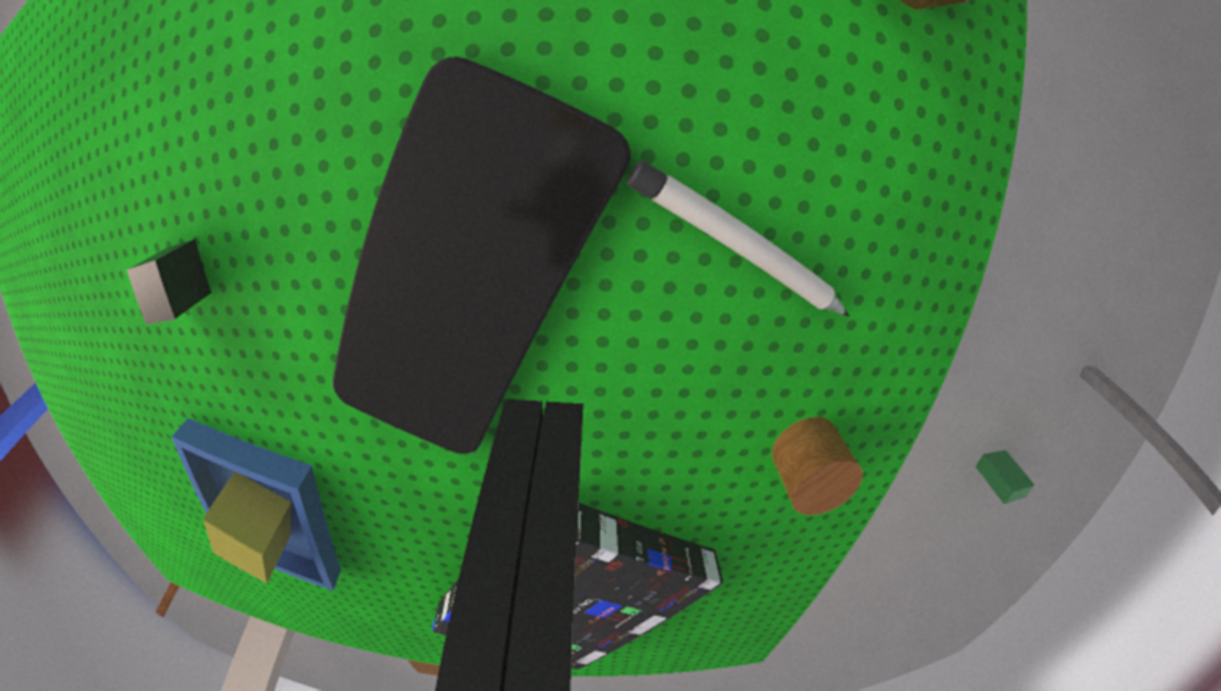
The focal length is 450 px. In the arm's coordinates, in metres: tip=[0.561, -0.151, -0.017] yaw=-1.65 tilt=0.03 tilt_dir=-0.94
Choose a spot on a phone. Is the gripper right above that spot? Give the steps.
Phone: at (470, 249)
Spot straight below the gripper: (561, 300)
Gap right in the image ≈ -0.032 m
Gap up in the image ≈ 0.022 m
Image right, in the arm's axes = (cos(yaw), sin(yaw)) = (cos(-1.65), sin(-1.65)) = (-0.079, -0.997)
Image up, in the arm's axes = (-sin(yaw), cos(yaw)) = (0.997, -0.079)
Move = gap right × image right + gap up × image up = -0.032 × (-0.079, -0.997) + 0.022 × (0.997, -0.079) = (0.024, 0.030) m
Goal = tip + move = (0.561, -0.151) + (0.024, 0.030) = (0.585, -0.121) m
Distance to move = √(0.024² + 0.030²) = 0.038 m
Lined up (within 0.02 m)? 0.038 ≥ 0.02, so no
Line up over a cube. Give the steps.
Cube: at (169, 282)
Spot straight below the gripper: (561, 300)
Gap right in the image ≈ -0.178 m
Gap up in the image ≈ 0.016 m
Image right, in the arm's axes = (cos(yaw), sin(yaw)) = (cos(-1.65), sin(-1.65)) = (-0.079, -0.997)
Image up, in the arm's axes = (-sin(yaw), cos(yaw)) = (0.997, -0.079)
Move = gap right × image right + gap up × image up = -0.178 × (-0.079, -0.997) + 0.016 × (0.997, -0.079) = (0.030, 0.176) m
Goal = tip + move = (0.561, -0.151) + (0.030, 0.176) = (0.591, 0.025) m
Distance to move = √(0.030² + 0.176²) = 0.179 m
Lined up before the move (within 0.02 m)? 0.179 ≥ 0.02, so no
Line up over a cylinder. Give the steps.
Cylinder: at (815, 465)
Spot straight below the gripper: (561, 300)
Gap right in the image ≈ 0.113 m
Gap up in the image ≈ -0.058 m
Image right, in the arm's axes = (cos(yaw), sin(yaw)) = (cos(-1.65), sin(-1.65)) = (-0.079, -0.997)
Image up, in the arm's axes = (-sin(yaw), cos(yaw)) = (0.997, -0.079)
Move = gap right × image right + gap up × image up = 0.113 × (-0.079, -0.997) + (-0.058) × (0.997, -0.079) = (-0.067, -0.108) m
Goal = tip + move = (0.561, -0.151) + (-0.067, -0.108) = (0.494, -0.259) m
Distance to move = √((-0.067)² + (-0.108)²) = 0.127 m
Lined up before the move (within 0.02 m)? 0.127 ≥ 0.02, so no
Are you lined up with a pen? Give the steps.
Pen: at (732, 233)
Spot straight below the gripper: (561, 300)
Gap right in the image ≈ 0.059 m
Gap up in the image ≈ 0.034 m
Image right, in the arm's axes = (cos(yaw), sin(yaw)) = (cos(-1.65), sin(-1.65)) = (-0.079, -0.997)
Image up, in the arm's axes = (-sin(yaw), cos(yaw)) = (0.997, -0.079)
Move = gap right × image right + gap up × image up = 0.059 × (-0.079, -0.997) + 0.034 × (0.997, -0.079) = (0.029, -0.062) m
Goal = tip + move = (0.561, -0.151) + (0.029, -0.062) = (0.590, -0.213) m
Distance to move = √(0.029² + (-0.062)²) = 0.068 m
Lined up (within 0.02 m)? 0.068 ≥ 0.02, so no
